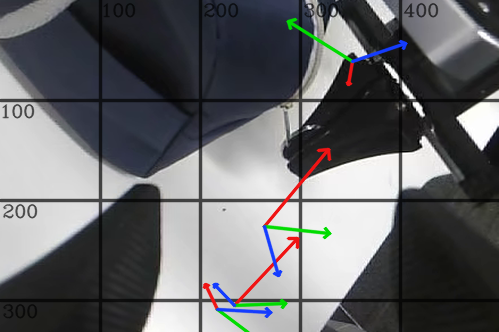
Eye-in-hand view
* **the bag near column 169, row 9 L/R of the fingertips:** left
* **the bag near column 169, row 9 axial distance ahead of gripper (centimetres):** 9.9
